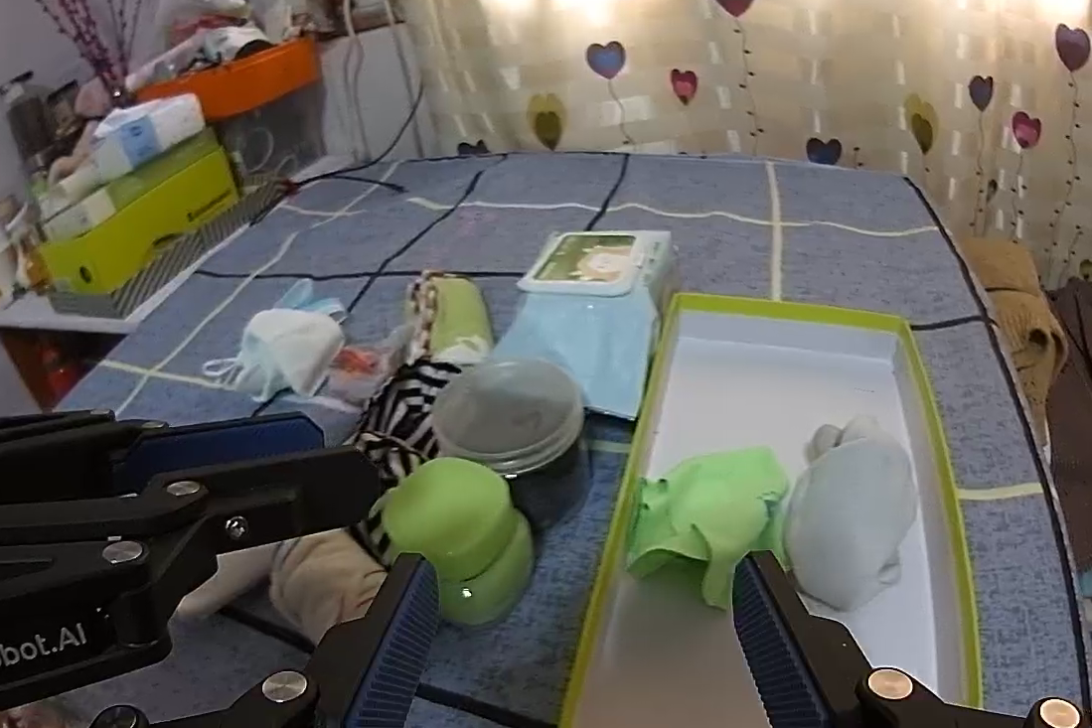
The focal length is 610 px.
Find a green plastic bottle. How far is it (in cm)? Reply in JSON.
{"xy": [465, 526], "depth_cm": 22.9}
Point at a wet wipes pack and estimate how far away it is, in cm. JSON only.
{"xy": [594, 298], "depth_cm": 32.2}
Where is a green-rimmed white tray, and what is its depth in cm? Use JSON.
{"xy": [782, 385], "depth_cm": 35.7}
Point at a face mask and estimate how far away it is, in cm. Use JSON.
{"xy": [291, 343], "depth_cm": 37.7}
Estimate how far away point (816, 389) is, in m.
0.351
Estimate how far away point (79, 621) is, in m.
0.063
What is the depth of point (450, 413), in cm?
28.0
